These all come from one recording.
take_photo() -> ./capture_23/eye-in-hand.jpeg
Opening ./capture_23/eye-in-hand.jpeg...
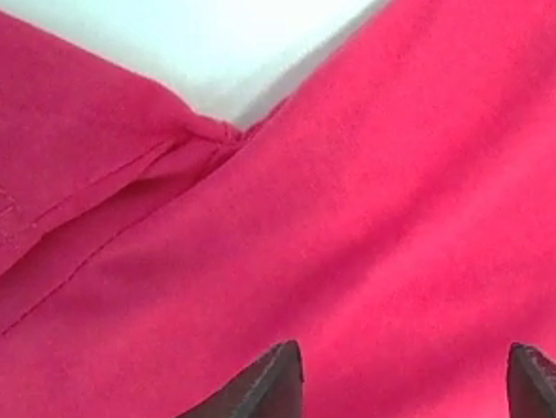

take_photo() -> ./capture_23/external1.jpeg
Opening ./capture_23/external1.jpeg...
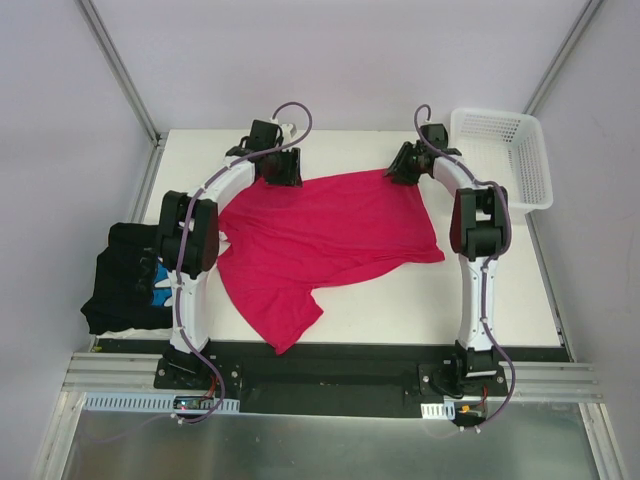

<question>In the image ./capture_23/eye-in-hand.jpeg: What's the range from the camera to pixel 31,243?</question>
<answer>about 20.3 cm</answer>
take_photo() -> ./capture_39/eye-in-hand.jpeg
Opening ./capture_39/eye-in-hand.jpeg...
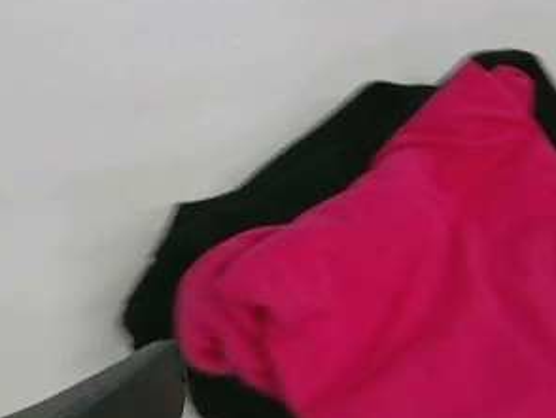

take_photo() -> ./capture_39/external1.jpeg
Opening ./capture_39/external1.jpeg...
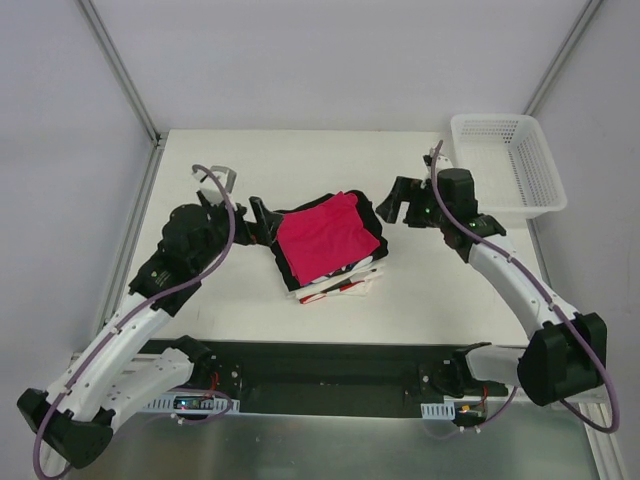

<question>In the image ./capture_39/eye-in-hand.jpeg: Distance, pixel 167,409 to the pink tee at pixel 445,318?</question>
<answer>about 22.1 cm</answer>
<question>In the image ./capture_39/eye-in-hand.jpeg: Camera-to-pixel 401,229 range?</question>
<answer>about 35.6 cm</answer>
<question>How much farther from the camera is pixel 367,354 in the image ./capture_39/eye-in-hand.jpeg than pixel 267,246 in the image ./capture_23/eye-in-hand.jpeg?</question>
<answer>11.6 cm</answer>
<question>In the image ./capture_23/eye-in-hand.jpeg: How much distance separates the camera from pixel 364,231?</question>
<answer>about 21.4 cm</answer>
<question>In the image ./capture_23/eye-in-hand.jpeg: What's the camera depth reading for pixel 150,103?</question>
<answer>about 20.1 cm</answer>
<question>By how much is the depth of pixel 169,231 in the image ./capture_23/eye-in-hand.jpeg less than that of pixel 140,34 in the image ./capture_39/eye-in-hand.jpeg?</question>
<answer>30.6 cm</answer>
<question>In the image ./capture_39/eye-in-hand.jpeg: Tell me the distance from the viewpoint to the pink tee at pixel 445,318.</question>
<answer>about 34.0 cm</answer>
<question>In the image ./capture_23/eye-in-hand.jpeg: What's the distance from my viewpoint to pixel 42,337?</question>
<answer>about 20.6 cm</answer>
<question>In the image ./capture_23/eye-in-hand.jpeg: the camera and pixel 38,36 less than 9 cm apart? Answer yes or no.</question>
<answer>no</answer>
